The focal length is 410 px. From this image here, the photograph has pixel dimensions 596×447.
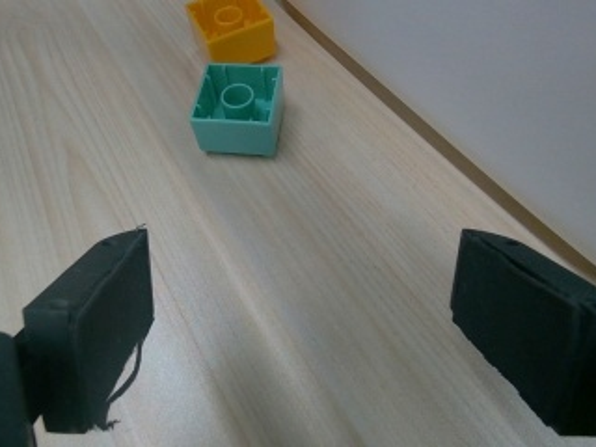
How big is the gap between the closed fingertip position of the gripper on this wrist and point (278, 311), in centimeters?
3.5

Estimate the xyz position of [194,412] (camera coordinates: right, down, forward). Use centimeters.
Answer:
(-3.2, 5.8, 12.2)

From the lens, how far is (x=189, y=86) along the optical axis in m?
0.19

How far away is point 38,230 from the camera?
0.505 feet

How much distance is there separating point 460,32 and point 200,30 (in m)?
0.11

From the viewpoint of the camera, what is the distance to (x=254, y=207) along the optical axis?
0.16 meters

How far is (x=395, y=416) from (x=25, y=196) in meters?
0.16

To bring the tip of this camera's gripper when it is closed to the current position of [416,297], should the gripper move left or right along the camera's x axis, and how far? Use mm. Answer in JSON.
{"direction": "right", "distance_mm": 40}

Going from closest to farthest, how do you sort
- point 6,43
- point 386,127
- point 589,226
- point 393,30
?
point 589,226, point 393,30, point 386,127, point 6,43

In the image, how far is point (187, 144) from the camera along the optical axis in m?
0.17

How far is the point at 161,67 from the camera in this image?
0.645 ft

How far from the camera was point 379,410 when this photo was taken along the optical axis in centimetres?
12.2

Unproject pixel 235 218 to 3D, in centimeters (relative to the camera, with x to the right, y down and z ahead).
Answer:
(-2.4, -0.2, 15.5)

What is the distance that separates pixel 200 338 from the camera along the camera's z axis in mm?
133

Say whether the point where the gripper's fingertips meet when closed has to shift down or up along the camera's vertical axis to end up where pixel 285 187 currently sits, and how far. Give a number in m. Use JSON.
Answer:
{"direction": "up", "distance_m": 0.021}

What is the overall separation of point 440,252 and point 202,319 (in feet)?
0.28

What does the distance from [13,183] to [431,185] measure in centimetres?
17.4

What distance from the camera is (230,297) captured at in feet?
0.46

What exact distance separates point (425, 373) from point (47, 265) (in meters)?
0.14

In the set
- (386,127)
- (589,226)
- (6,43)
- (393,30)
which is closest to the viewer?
(589,226)

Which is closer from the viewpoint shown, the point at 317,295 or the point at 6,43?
the point at 317,295

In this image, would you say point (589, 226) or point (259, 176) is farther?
point (259, 176)

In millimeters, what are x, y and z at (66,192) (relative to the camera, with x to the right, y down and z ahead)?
(-98, -13, 162)

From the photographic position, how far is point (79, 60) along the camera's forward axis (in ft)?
0.66

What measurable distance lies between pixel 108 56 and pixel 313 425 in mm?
197

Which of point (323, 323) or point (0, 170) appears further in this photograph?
point (0, 170)

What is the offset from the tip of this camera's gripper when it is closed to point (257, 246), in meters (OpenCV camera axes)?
(-0.015, 0.002, 0.036)
